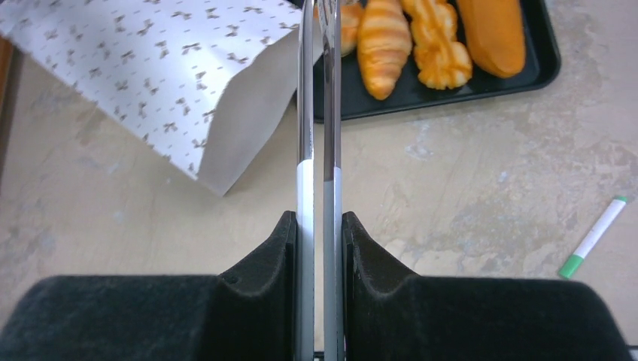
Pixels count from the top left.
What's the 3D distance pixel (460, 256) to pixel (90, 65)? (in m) About 0.492 m.
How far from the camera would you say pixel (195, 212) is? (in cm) About 43.9 cm.
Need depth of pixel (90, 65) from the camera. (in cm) About 36.6 cm.
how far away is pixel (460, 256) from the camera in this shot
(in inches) About 15.8 in.
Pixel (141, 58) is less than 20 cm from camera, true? No.
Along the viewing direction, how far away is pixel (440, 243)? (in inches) About 16.0 in.
